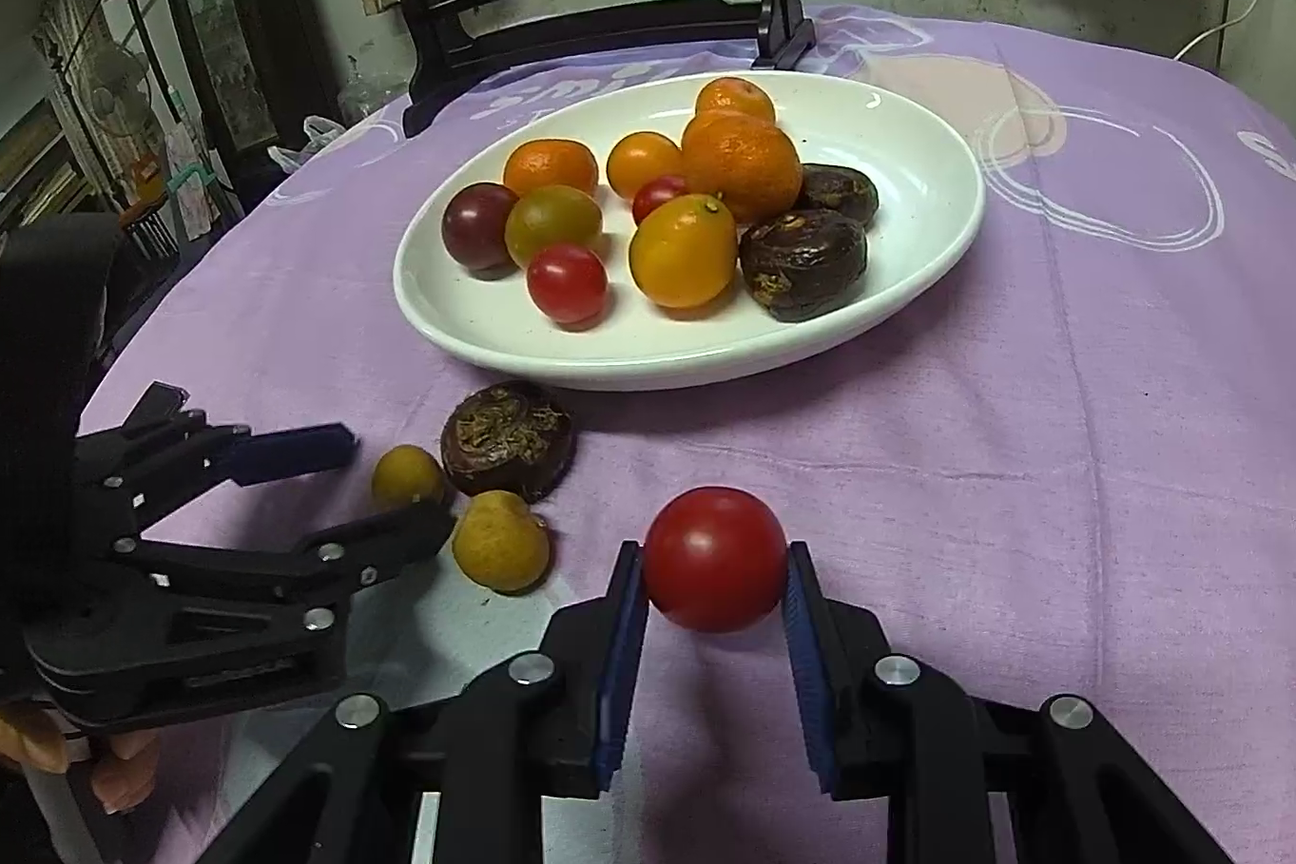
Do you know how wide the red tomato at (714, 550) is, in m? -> 0.027 m wide.
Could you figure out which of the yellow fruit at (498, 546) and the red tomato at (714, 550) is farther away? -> The yellow fruit is further away.
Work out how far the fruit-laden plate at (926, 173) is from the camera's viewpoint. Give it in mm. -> The depth is 233 mm.
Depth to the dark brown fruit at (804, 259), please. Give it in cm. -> 18.1 cm or so.
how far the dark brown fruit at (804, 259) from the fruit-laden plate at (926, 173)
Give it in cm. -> approx 10.1 cm
